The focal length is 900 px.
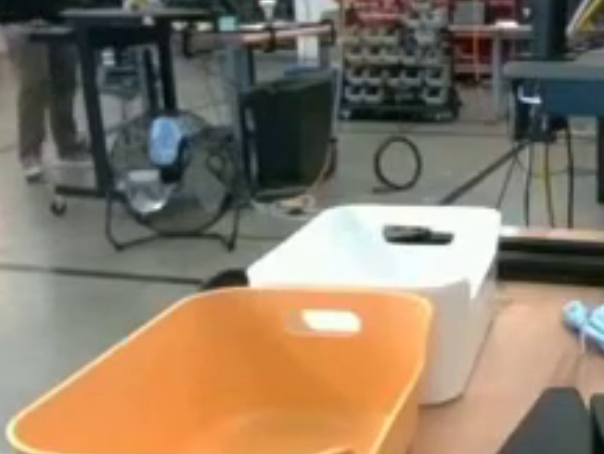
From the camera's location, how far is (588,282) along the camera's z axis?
1.923 ft

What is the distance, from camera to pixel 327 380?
1.553 feet

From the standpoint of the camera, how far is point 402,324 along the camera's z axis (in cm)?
45.3

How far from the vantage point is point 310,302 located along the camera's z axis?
1.560ft

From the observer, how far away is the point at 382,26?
404.2cm

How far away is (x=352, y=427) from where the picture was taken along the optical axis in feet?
1.504
